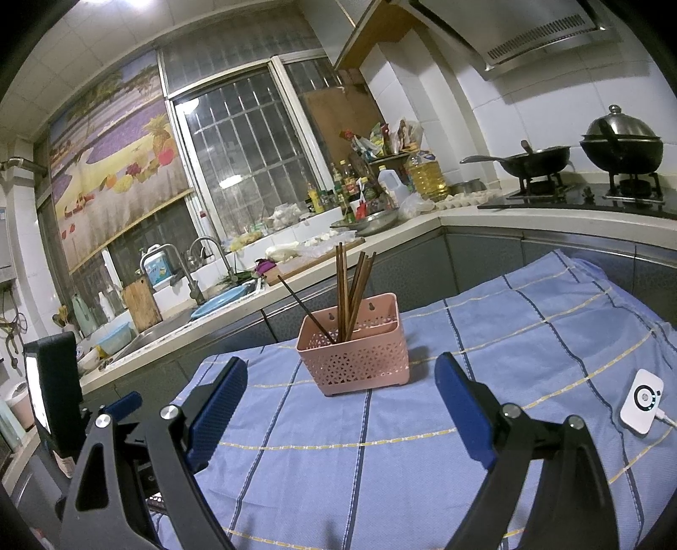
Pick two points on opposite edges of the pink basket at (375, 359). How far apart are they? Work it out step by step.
Physical size ≈ 15.9 cm
Edge pixels: (302, 359), (404, 336)
Size in the image = √((404 − 302)² + (359 − 336)²) = 105 px
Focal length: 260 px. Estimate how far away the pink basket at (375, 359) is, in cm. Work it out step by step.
Distance from the camera = focal length × physical size / size in the image = 260 × 15.9 / 105 = 39.4 cm
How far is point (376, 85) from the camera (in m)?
1.196
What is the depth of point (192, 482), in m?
0.046
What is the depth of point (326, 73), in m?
1.364
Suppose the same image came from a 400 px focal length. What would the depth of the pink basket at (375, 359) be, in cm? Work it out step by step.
Distance from the camera = focal length × physical size / size in the image = 400 × 15.9 / 105 = 60.6 cm
